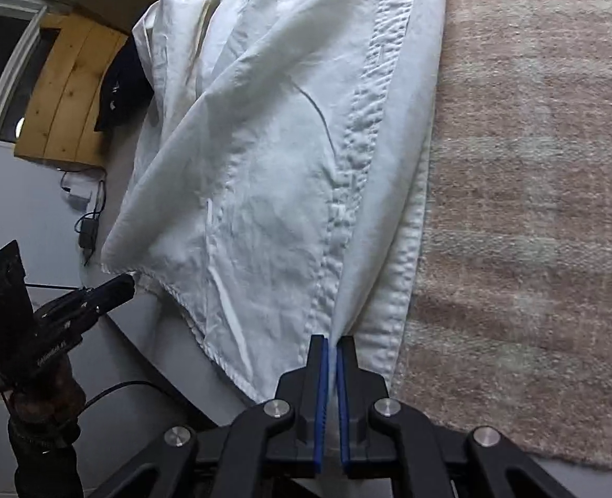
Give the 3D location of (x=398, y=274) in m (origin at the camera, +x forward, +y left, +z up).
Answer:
(0.121, -0.036, -0.010)

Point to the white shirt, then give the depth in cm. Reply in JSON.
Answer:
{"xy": [268, 162], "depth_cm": 16.8}

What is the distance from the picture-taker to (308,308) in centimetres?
14.2

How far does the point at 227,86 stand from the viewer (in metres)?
0.169

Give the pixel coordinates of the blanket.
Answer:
(593, 173)

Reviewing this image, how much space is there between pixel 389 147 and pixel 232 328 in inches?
4.84

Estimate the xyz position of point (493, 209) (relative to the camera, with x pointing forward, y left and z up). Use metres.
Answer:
(0.098, -0.065, 0.015)

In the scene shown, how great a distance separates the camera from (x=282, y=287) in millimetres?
154

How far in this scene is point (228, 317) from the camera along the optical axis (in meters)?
0.174

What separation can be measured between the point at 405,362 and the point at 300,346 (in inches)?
1.96

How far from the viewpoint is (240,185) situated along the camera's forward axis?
0.179 m

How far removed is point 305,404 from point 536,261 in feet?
0.283

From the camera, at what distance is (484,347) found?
0.095 metres

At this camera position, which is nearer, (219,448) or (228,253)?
(219,448)

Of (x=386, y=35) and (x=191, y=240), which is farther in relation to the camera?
(x=191, y=240)

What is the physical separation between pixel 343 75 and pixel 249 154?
0.224 feet

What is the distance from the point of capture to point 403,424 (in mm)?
67

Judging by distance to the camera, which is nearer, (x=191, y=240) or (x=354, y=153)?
(x=354, y=153)

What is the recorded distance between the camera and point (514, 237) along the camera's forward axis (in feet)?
0.303
